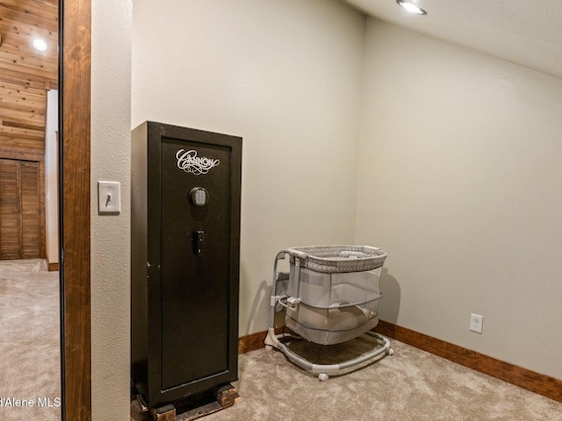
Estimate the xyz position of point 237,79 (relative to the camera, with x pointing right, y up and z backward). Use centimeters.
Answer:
(-30, 91, -216)

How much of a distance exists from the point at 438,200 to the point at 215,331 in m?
1.86

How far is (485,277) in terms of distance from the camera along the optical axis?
7.04ft

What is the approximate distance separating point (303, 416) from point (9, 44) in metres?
3.28

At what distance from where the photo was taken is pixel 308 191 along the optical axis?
261 cm

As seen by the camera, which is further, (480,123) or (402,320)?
(402,320)

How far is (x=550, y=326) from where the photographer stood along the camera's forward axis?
6.18 feet

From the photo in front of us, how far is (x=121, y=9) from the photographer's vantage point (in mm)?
1161

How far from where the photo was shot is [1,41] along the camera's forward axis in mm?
2355

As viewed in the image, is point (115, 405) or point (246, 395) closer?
point (115, 405)

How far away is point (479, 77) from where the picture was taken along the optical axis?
216 centimetres

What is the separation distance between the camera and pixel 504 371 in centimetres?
205

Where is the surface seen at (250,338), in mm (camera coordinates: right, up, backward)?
(-227, -955, -2313)

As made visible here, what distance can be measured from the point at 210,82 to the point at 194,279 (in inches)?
50.5

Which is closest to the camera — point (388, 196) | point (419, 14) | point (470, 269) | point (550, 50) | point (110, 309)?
point (110, 309)

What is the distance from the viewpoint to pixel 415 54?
2.49 metres

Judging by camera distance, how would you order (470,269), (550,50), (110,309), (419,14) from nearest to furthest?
(110,309)
(550,50)
(419,14)
(470,269)

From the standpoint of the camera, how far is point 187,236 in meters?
1.52

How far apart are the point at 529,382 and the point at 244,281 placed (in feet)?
6.27

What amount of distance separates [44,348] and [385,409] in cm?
190

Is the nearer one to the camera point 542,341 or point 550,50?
point 550,50

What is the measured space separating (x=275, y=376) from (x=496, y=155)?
80.8 inches

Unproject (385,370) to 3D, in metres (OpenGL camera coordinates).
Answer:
(0.71, -1.08, -2.12)
